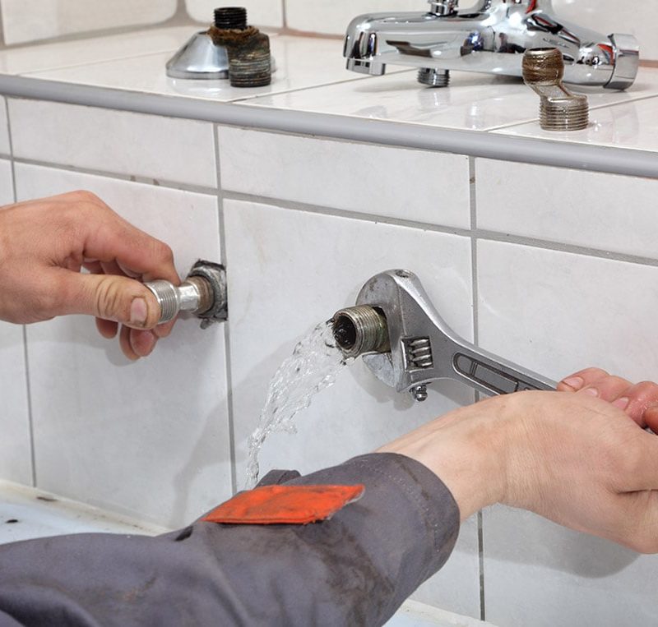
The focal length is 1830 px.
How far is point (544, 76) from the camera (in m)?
1.161
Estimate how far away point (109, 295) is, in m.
1.284
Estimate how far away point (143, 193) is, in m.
1.334
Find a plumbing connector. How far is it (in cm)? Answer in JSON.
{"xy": [553, 91], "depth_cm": 116.3}
